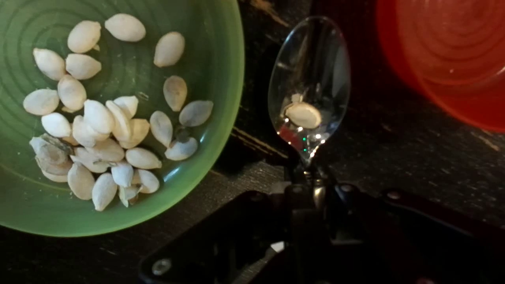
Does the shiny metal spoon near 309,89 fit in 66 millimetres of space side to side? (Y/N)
Y

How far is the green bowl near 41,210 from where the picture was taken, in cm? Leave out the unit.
16.2

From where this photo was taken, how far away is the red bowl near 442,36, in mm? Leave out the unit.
154

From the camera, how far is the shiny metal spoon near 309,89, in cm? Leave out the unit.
14.5

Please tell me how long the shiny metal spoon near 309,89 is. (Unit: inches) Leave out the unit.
2.6

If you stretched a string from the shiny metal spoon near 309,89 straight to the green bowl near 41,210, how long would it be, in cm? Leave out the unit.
16.1

